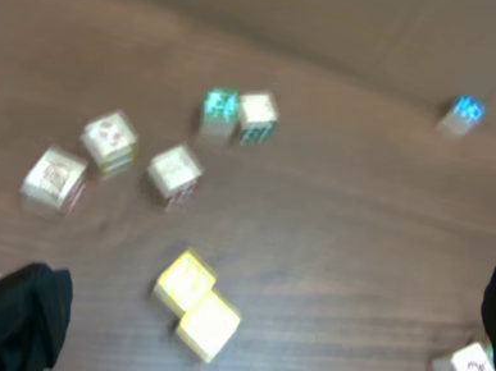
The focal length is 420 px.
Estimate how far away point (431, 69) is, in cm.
47.5
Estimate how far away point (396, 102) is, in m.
0.501
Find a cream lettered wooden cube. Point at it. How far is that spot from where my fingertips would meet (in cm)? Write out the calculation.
Where the fingertips would meet: pixel (257, 288), depth ≈ 9.5 cm
Cream lettered wooden cube: pixel (210, 321), depth ≈ 27.1 cm
Ahead = object depth - fingertip depth = 27.1 - 9.5 = 17.6 cm
Right of the fingertips ≈ -3.2 cm
Down from the fingertips ≈ 8.4 cm
Straight-line distance = sqrt(ahead^2 + right^2 + down^2) = sqrt(17.6^2 + (-3.2)^2 + 8.4^2) = 19.8 cm
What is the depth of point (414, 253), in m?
0.388
